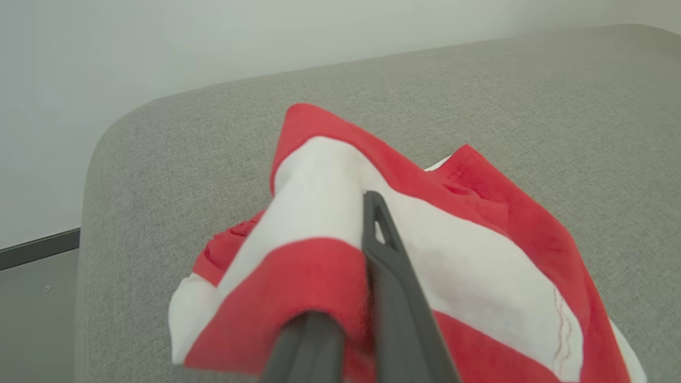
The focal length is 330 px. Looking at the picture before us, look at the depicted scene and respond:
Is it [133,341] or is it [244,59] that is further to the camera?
[244,59]

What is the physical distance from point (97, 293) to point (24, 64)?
1.270 feet

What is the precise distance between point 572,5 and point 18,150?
96.1 cm

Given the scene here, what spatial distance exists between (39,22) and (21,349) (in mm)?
424

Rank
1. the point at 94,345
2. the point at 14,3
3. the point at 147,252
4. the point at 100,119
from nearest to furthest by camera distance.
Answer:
the point at 94,345, the point at 147,252, the point at 14,3, the point at 100,119

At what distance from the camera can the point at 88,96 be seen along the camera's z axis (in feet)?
1.451

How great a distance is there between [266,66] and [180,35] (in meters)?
0.123

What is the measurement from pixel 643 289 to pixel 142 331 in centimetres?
28.7

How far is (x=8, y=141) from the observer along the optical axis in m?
0.447

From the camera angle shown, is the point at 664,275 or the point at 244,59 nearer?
the point at 664,275

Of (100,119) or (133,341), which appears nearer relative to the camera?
(133,341)

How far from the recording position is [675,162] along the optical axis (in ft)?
0.894

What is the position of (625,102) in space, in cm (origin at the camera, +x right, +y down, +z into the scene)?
(29.5, -9.2, 32.8)

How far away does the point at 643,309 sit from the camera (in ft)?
0.611

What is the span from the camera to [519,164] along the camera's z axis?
0.255 meters

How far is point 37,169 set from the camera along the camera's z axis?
0.495m

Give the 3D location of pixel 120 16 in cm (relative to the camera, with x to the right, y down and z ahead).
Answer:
(-26.1, -20.9, 38.6)

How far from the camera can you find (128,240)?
20.1 centimetres

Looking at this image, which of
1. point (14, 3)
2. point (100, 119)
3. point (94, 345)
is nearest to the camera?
point (94, 345)

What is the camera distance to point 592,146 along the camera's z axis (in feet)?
0.907

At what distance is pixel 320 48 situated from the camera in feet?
1.670

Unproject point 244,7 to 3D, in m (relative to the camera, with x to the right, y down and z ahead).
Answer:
(-0.124, -0.240, 0.427)

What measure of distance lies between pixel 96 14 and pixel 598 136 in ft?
1.793
